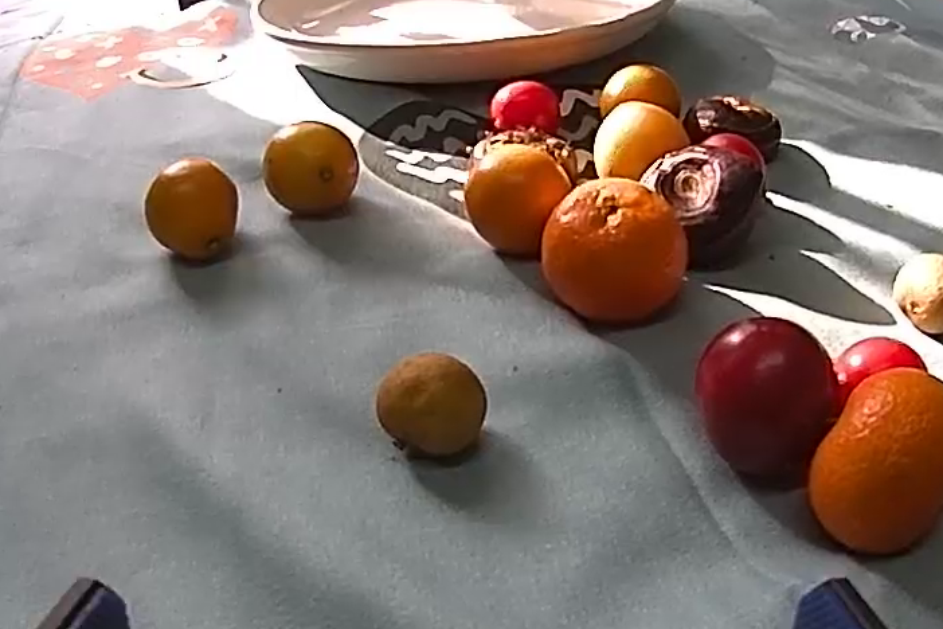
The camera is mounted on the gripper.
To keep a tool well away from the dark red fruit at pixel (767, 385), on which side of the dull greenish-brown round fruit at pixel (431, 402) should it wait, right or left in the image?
left
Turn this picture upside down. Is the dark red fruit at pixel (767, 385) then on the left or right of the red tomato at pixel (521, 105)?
left
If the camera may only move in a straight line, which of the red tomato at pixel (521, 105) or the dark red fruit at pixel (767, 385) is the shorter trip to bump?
the dark red fruit
